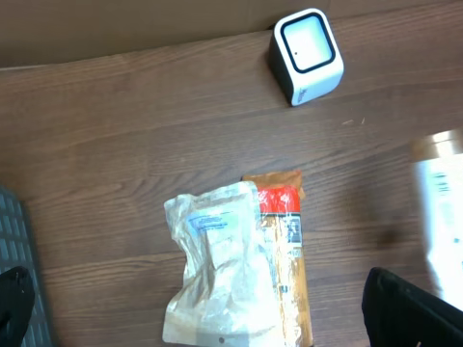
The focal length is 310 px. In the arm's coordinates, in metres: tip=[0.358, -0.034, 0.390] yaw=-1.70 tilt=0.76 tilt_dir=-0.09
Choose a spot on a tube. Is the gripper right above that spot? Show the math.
Tube: pixel (460, 226)
Spot straight below the gripper: (202, 274)
Gap right in the picture: about 0.271 m
Gap up in the picture: about 0.051 m
Picture right, in the arm's axes = (cos(yaw), sin(yaw)) = (cos(-1.70), sin(-1.70)) = (-0.129, -0.992)
Picture up, in the arm's axes = (-sin(yaw), cos(yaw)) = (0.992, -0.129)
Move = gap right * picture right + gap up * picture up = 0.271 * (-0.129, -0.992) + 0.051 * (0.992, -0.129) = (0.016, -0.275) m
Goal = tip + move = (0.358, -0.034) + (0.016, -0.275) = (0.374, -0.309) m
Length of the move = sqrt(0.016^2 + (-0.275)^2) = 0.275 m
Lined up (within 0.02 m)? 0.275 >= 0.02, so no
